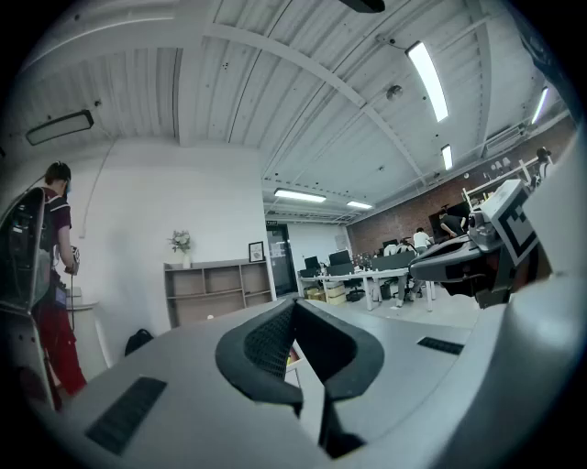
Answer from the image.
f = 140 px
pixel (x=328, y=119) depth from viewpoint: 158 cm.
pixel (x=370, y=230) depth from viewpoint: 541 cm.
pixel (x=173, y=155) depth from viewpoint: 119 cm.
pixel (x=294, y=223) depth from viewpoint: 517 cm.
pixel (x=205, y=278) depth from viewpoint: 110 cm.
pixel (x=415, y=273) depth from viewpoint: 16 cm.
